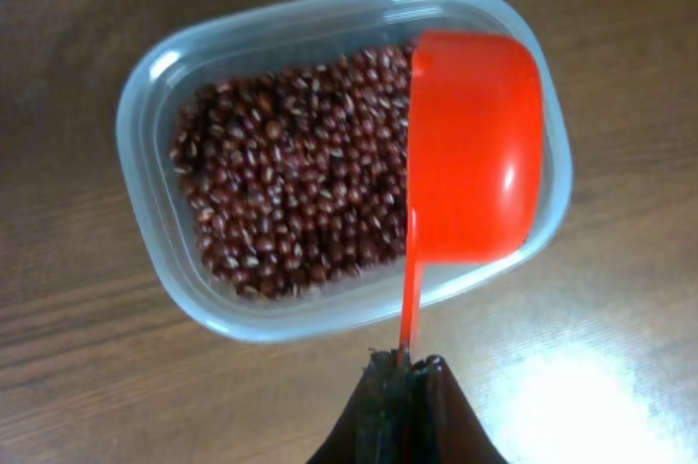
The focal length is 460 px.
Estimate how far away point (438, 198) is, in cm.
9.4
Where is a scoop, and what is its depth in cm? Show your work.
Location: (475, 115)
Edges: (408, 189), (537, 194)
Size in the image = sqrt((537 - 408)^2 + (194 - 189)^2) = 129 px
Real size: about 2.7 cm
Distance from the camera = focal length * real size / size in the image = 460 * 2.7 / 129 = 9.6 cm
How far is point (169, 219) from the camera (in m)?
0.159
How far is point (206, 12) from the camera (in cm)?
23.0
